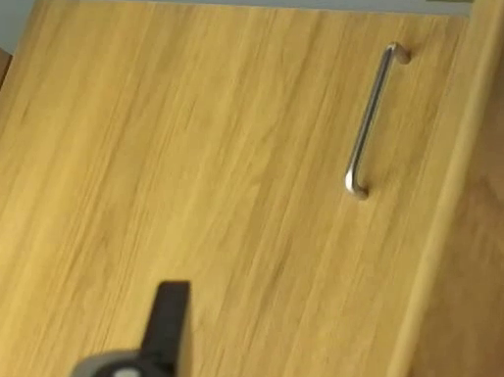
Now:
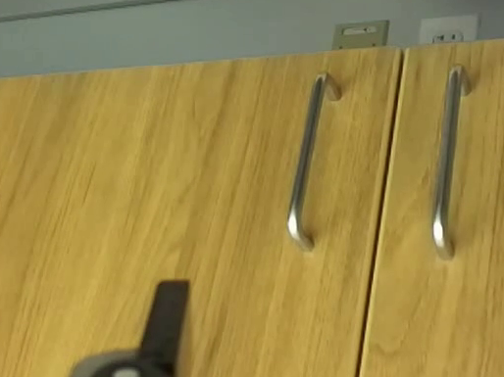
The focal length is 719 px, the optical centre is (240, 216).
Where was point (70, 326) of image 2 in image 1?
[170, 234]
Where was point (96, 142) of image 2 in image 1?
[198, 75]
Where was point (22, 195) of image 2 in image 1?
[136, 115]
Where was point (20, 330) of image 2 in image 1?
[132, 231]
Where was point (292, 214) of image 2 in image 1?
[350, 173]
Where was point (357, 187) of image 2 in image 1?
[410, 149]
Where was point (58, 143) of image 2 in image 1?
[167, 71]
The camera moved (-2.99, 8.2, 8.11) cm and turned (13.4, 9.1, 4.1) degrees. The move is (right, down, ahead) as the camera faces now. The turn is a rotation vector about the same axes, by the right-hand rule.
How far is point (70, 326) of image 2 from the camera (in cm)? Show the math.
Same point in image 1: (170, 234)
Lens distortion: small
Without the rotation = (170, 234) rotated by (-13.4, -9.1, -4.1) degrees = (55, 419)
Disparity in y = 419 - 326 = 93 px
Pixels from centre = 419 - 216 = 203 px
Depth = (focal length × move down - pixels from centre × move ahead) / disparity = (719 × 8.2 - 203 × 8.11) / 93 = (5895.8 - 1646.33) / 93 = 4249.47 / 93 = 45.7 cm
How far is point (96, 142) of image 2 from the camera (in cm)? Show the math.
Same point in image 1: (198, 75)
Lens distortion: small
Without the rotation = (198, 75) rotated by (-13.4, -9.1, -4.1) degrees = (79, 251)
Disparity in y = 251 - 142 = 109 px
Pixels from centre = 251 - 216 = 35 px
Depth = (focal length × move down - pixels from centre × move ahead) / disparity = (719 × 8.2 - 35 × 8.11) / 109 = (5895.8 - 283.85) / 109 = 5611.95 / 109 = 51.5 cm
